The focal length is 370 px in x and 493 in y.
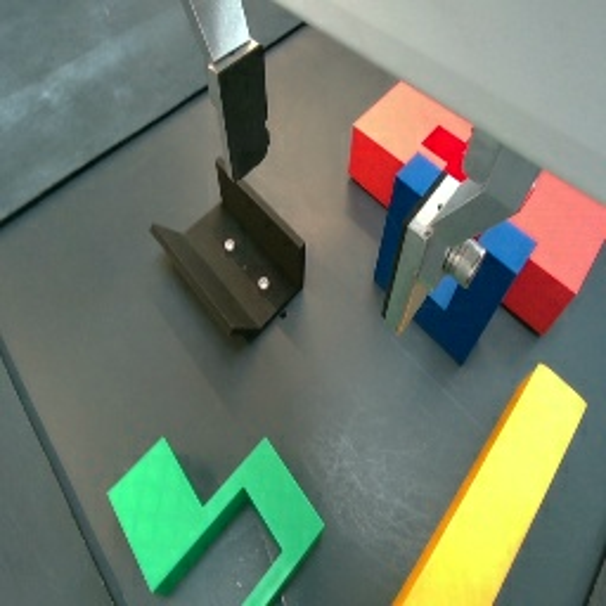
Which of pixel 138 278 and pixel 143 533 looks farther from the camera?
pixel 138 278

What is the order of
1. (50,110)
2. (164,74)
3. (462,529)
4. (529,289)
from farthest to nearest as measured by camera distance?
(164,74)
(50,110)
(529,289)
(462,529)

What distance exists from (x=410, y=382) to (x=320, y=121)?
0.28 m

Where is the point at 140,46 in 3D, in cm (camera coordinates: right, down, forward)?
(-19.3, -23.9, 45.4)

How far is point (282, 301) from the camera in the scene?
344 millimetres

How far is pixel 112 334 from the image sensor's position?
337 millimetres

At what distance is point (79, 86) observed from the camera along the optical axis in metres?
0.42

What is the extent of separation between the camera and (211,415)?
30.4 cm

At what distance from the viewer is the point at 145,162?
43.6 cm

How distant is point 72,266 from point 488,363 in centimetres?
40.4

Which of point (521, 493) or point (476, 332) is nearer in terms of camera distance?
point (521, 493)

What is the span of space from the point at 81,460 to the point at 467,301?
315 mm

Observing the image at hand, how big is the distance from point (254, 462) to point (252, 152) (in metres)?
0.17

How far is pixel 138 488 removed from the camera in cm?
25.0

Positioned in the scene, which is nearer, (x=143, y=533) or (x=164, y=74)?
(x=143, y=533)

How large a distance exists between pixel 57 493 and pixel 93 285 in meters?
0.15

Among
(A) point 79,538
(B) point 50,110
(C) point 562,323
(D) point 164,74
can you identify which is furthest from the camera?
(D) point 164,74

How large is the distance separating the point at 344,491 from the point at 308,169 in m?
0.27

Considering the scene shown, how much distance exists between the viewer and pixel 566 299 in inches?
11.59

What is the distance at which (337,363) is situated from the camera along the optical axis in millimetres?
324

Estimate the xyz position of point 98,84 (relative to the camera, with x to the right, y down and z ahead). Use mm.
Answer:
(-233, -194, 431)

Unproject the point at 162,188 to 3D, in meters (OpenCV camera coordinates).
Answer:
(-0.152, -0.097, 0.417)

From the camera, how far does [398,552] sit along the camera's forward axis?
26.0cm
